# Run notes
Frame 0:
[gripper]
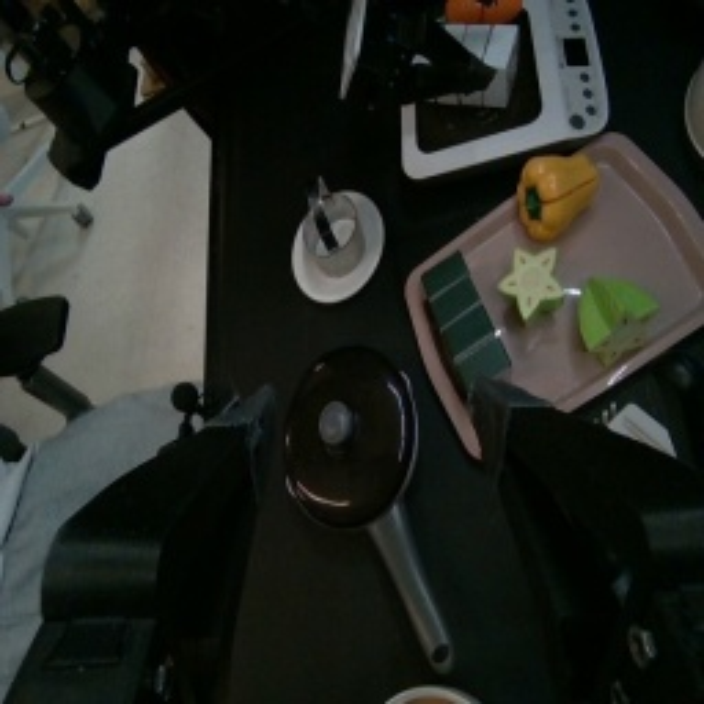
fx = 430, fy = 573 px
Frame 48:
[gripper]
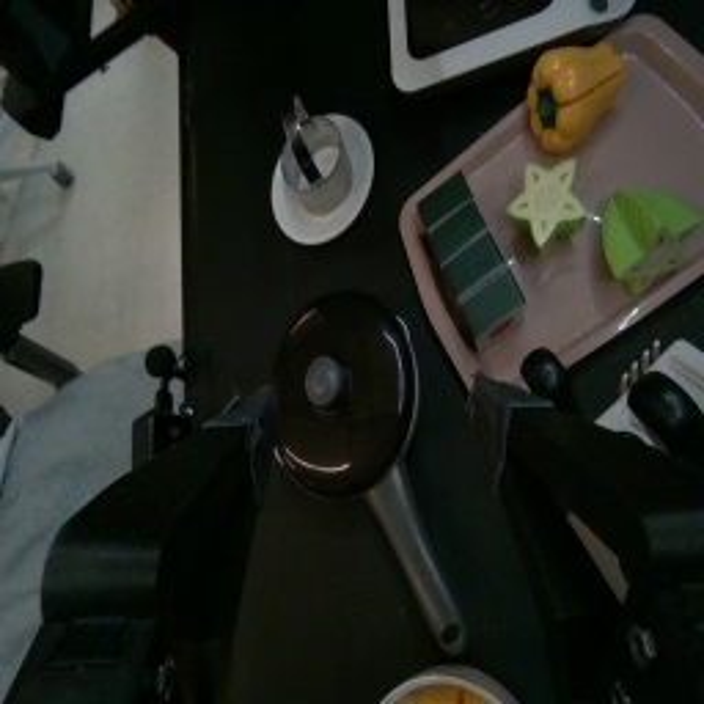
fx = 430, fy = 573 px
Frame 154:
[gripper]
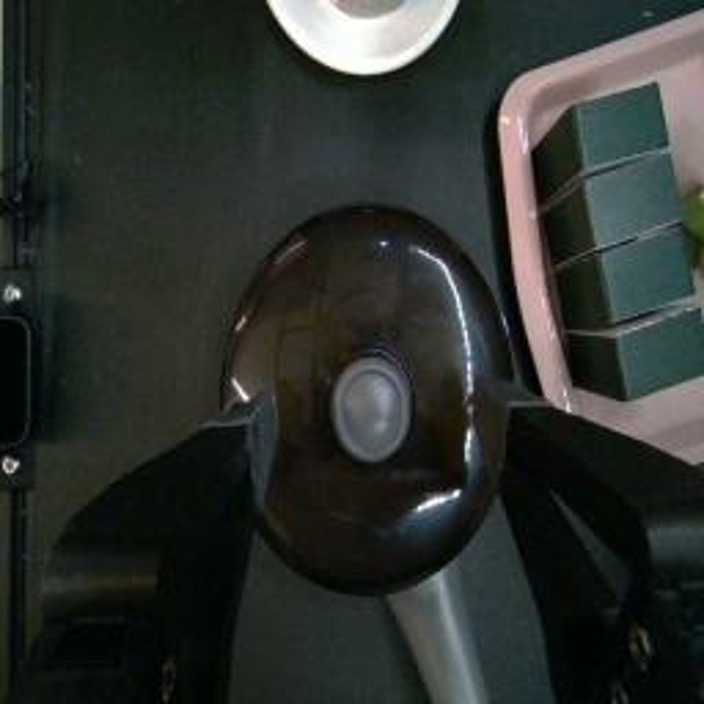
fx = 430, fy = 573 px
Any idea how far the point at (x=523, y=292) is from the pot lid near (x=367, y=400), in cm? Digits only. 10.4
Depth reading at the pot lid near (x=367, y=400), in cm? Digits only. 13.4
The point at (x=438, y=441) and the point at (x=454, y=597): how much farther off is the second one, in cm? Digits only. 3.4
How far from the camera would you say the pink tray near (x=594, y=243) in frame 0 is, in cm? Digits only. 36.5
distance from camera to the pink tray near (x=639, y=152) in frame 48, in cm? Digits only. 31.8
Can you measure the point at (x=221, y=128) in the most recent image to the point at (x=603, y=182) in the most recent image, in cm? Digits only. 17.2
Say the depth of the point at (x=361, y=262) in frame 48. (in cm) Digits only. 39.4
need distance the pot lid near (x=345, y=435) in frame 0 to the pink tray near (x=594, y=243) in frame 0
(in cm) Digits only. 24.6
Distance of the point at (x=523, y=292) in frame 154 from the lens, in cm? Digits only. 19.9
